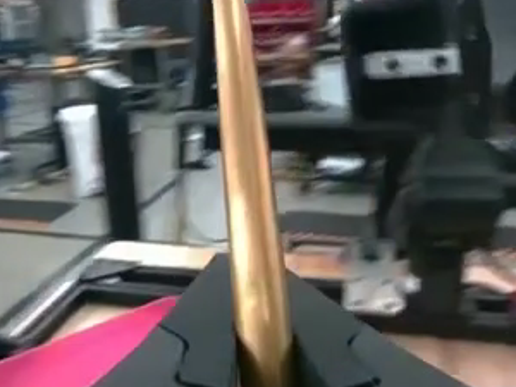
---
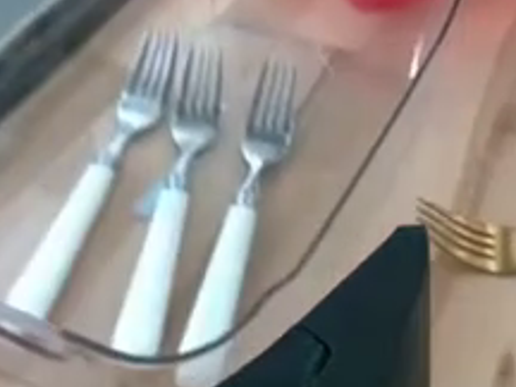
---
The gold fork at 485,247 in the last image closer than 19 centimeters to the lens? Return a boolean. false
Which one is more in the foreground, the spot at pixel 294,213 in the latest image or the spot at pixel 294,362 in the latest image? the spot at pixel 294,362 in the latest image
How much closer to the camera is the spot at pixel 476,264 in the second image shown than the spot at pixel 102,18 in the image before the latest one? 474.2 centimeters
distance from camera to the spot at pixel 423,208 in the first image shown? 50.4 centimeters
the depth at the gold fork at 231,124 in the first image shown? 9.3 centimeters
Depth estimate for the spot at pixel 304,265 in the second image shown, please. 36.2 centimeters
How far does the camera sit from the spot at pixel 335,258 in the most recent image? 36.4 centimeters
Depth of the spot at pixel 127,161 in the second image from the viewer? 40.0 centimeters
